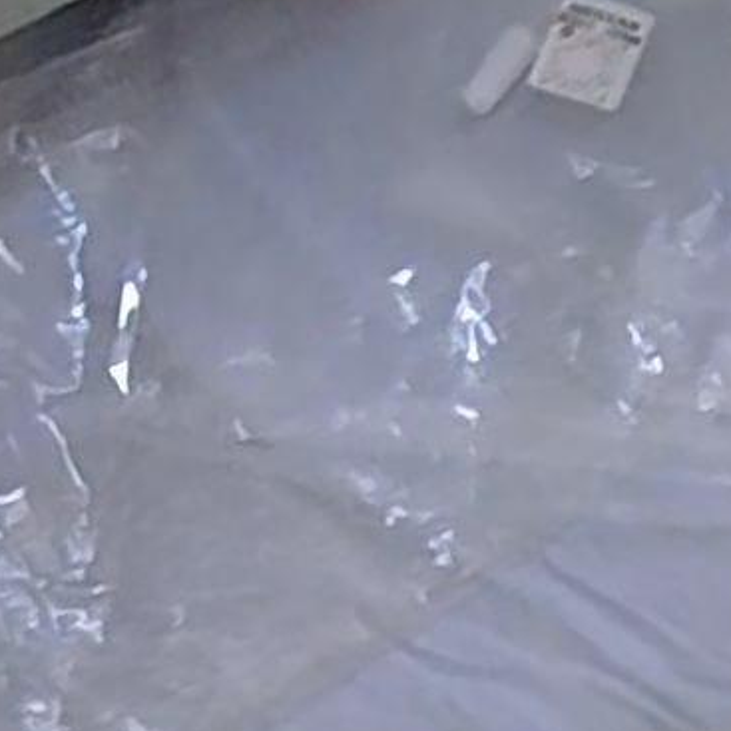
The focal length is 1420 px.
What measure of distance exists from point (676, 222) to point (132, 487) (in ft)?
0.583

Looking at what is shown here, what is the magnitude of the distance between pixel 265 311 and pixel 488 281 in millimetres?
68

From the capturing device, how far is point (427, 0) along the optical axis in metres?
0.461

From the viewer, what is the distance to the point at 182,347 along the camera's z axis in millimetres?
429

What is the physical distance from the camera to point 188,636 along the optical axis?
1.291ft

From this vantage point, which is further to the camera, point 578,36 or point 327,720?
point 578,36

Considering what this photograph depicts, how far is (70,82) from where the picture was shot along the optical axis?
46.5cm

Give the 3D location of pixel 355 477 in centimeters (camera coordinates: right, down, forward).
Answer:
(-0.3, 3.1, 40.4)

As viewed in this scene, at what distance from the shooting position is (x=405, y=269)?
431 millimetres

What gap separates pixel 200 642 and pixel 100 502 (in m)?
0.049

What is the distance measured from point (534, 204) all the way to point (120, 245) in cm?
12.8

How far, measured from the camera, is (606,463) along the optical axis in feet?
1.315

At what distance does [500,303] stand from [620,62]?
8.8 cm

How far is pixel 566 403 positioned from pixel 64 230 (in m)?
0.161

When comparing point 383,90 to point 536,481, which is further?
point 383,90

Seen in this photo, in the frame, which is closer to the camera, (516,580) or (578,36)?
(516,580)

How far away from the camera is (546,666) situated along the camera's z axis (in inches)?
15.13

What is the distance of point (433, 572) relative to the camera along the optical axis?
1.292 feet

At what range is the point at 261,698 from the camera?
38.8cm

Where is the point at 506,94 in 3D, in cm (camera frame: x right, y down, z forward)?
(4.5, -8.6, 44.6)

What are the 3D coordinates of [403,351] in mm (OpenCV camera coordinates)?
(11, -4, 423)
